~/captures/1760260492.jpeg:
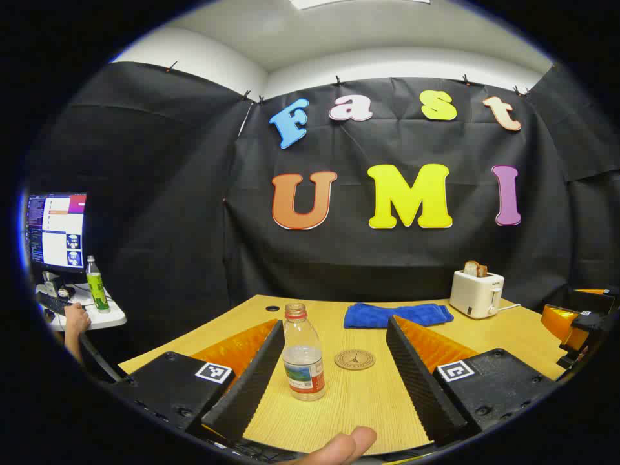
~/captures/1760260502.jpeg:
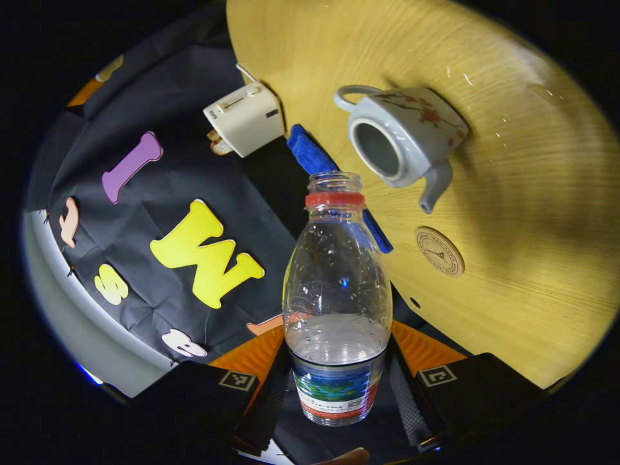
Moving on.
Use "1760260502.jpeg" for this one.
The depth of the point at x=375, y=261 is 9.2 cm.
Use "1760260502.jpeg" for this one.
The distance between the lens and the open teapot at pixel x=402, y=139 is 7.7 cm.
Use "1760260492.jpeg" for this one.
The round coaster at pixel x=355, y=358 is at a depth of 34.3 cm.
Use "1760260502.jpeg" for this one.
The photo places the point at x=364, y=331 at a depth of 8.2 cm.
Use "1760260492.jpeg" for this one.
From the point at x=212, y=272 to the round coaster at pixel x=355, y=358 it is 75.1 cm.
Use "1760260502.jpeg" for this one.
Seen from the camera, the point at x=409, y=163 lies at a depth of 8.5 cm.
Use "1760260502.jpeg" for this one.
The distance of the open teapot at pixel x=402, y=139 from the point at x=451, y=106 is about 6.2 cm.
